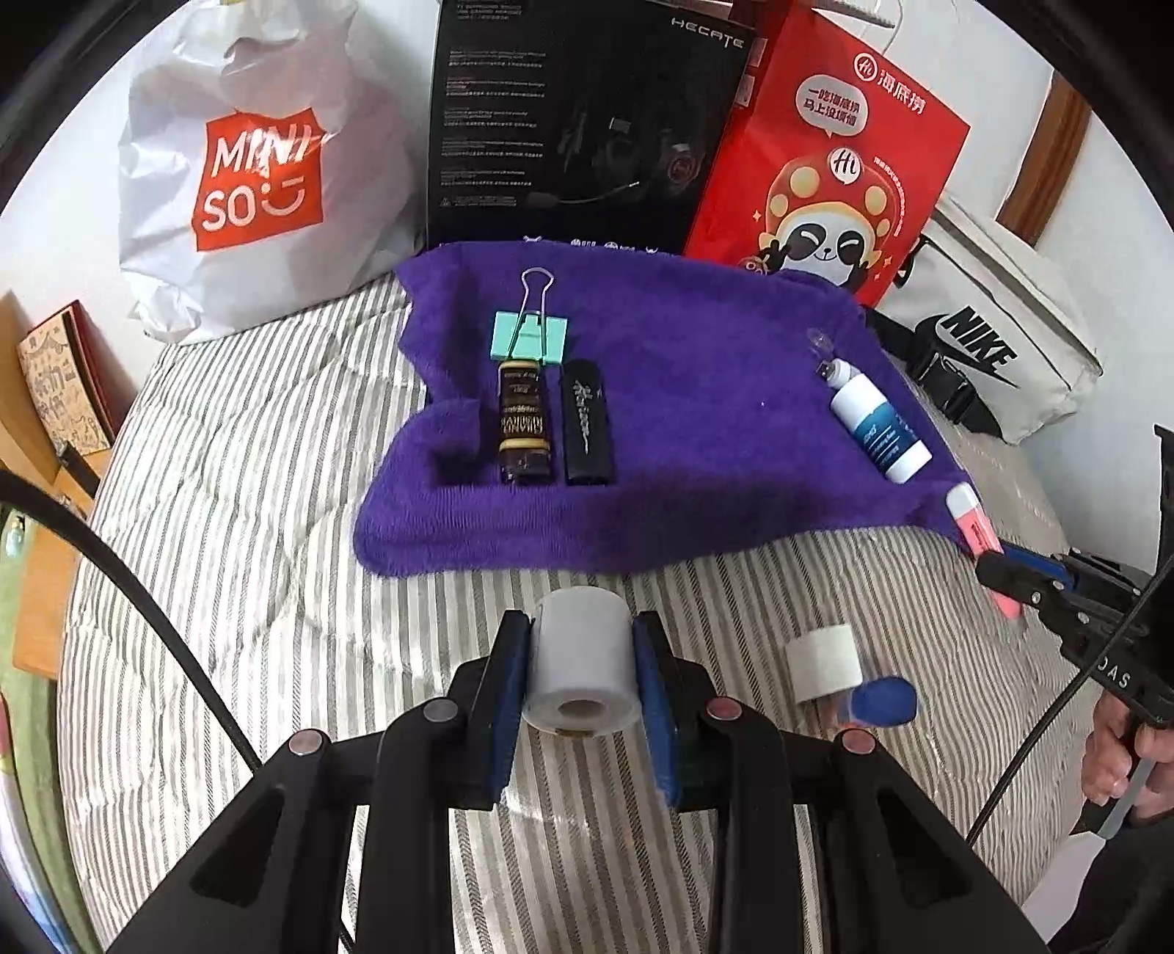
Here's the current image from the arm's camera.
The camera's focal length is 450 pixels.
Question: If the photo were flipped horizontally, which side would the Miniso bag at 279,227 be on, left or right?
A. right B. left
Answer: A.

Question: From the viewpoint of someone looking out from the camera, is the Miniso bag at 279,227 on their left or right?
A. left B. right
Answer: A.

Question: Suppose you set the purple towel at 731,448 and the white roll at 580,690 one over the other. Which one could be fully concealed beneath the other, the white roll or the purple towel at 731,448?
A. the purple towel B. the white roll
Answer: B.

